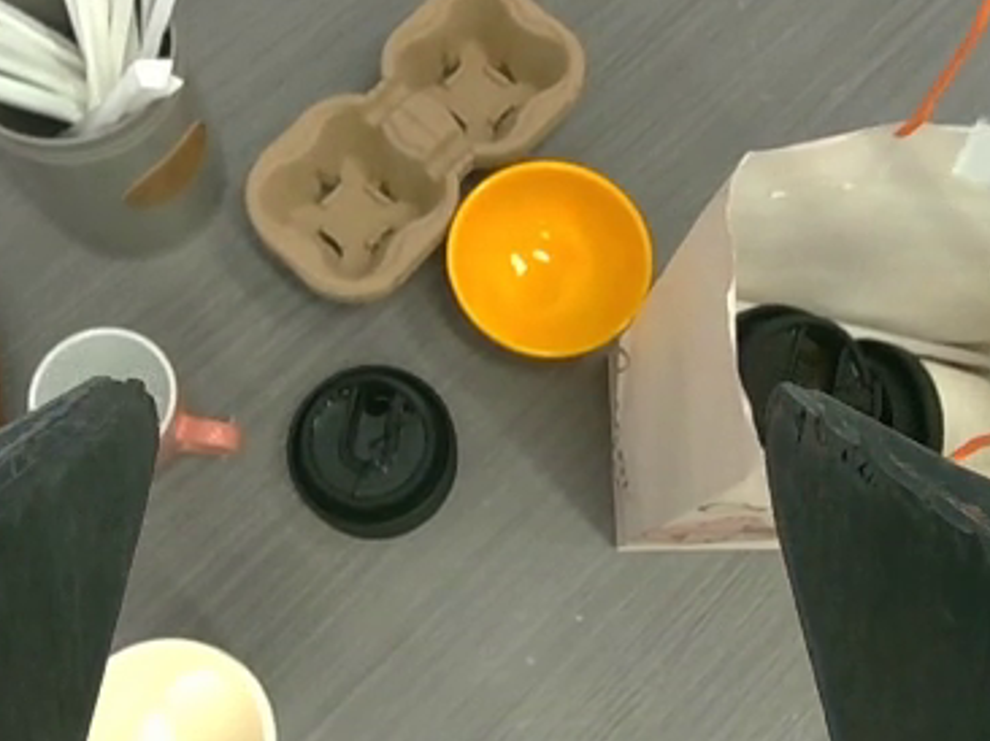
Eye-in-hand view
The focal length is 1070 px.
**With y growing downward, would a filter keeping objects whose y is greater than the y of the black lid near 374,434 keep the brown pulp cup carrier?**
no

**To centre the white paper bag near 861,231 by trimming the frame, which side should I trim, left or right?**
left

